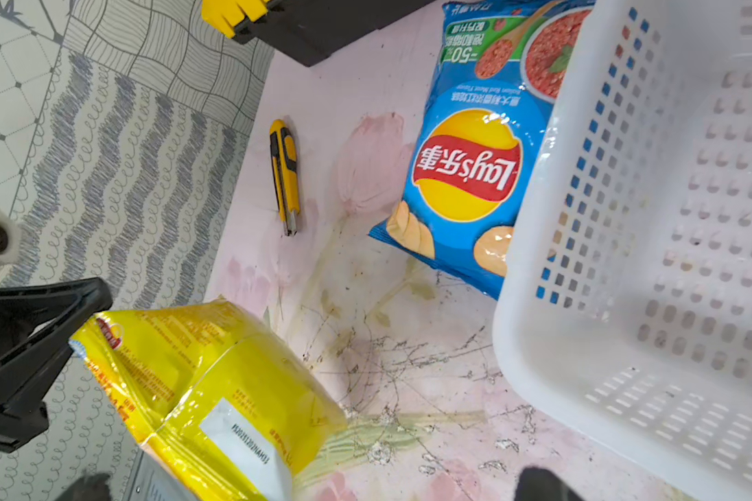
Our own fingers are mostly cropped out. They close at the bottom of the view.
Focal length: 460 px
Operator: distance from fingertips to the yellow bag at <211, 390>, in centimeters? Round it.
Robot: ~19 cm
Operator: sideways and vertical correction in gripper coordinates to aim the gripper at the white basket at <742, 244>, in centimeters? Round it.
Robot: right 26 cm, down 4 cm
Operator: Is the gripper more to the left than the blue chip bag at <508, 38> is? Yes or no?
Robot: yes
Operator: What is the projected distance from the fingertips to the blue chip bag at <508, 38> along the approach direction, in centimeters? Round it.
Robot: ~29 cm
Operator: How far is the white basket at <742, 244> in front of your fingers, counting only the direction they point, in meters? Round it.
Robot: ~0.18 m
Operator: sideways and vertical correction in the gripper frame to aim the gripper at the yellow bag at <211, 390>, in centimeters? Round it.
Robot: left 6 cm, down 11 cm
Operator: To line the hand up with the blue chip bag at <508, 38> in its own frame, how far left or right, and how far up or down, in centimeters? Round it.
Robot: right 14 cm, up 6 cm
